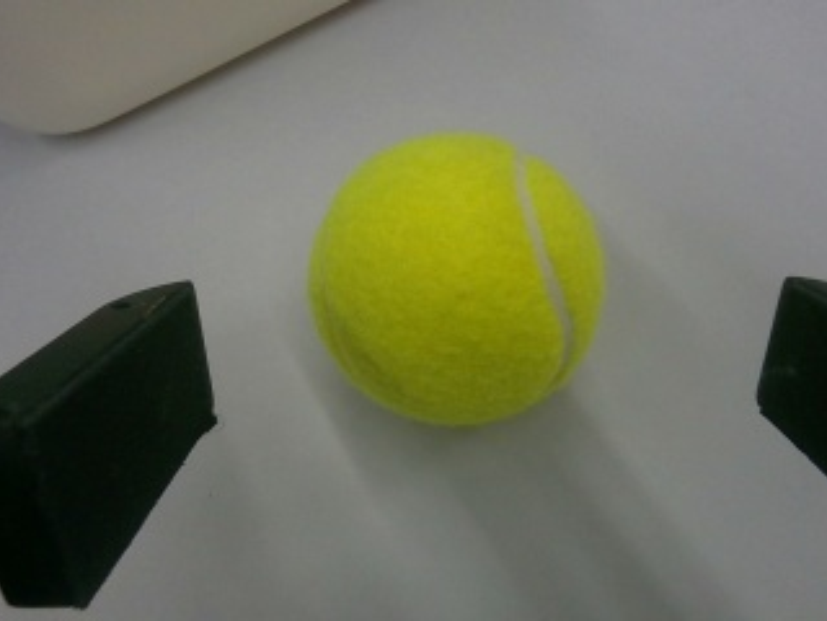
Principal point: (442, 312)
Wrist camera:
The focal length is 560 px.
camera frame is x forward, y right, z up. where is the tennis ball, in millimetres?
(101, 3, 7)
